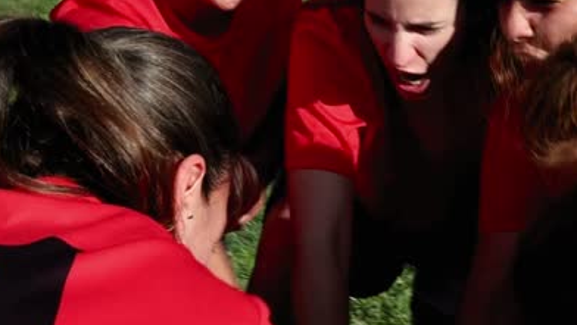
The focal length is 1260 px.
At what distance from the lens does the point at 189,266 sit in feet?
5.98

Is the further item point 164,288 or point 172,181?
point 172,181

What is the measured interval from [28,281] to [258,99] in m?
2.02

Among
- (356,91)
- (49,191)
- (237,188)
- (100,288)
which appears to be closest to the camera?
(100,288)

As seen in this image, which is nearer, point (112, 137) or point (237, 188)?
point (112, 137)

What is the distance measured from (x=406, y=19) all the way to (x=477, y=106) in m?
0.45

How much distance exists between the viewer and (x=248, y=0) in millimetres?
3675

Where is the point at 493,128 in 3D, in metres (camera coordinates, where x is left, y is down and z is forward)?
(-0.46, -0.08, 2.82)

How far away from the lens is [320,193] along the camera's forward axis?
2.92 meters

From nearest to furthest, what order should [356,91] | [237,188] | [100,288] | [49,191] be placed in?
[100,288] < [49,191] < [237,188] < [356,91]

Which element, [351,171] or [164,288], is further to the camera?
[351,171]

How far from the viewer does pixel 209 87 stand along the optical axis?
2.37 metres

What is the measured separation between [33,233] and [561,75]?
1174 mm

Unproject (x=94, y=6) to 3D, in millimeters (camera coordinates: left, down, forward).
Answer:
(536, -432, 3490)

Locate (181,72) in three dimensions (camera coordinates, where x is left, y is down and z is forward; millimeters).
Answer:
(194, -164, 2295)

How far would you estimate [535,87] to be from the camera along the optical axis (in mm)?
2534

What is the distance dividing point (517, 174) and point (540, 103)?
26 cm

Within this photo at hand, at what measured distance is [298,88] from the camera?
3021 mm

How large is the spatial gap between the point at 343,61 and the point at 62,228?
4.35 feet

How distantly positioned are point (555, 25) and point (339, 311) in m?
0.80

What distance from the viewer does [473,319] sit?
9.01 ft

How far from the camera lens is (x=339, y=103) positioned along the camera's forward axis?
3.00 metres

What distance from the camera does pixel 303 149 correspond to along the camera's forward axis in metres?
2.94
